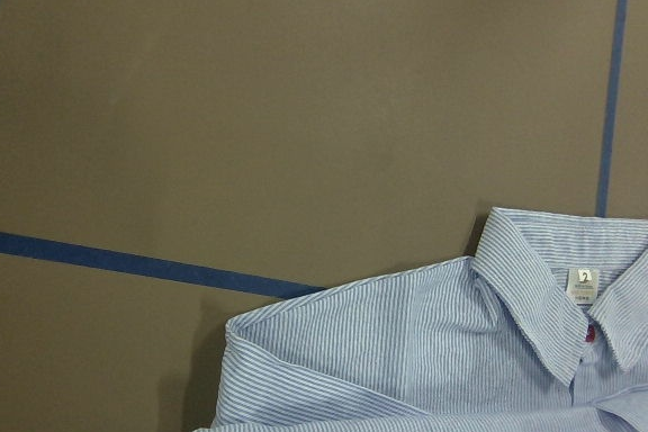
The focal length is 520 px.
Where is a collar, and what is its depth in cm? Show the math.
Position in the image: (524, 243)
Endpoints: (553, 375), (567, 214)
Span in pixels = √((567 − 553)² + (375 − 214)²) = 162 px
True span ≈ 10.7 cm
Depth = focal length × true span / span in pixels = 520 × 10.7 / 162 = 34.3 cm
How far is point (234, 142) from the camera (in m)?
0.286
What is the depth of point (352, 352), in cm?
30.5
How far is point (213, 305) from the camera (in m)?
0.281
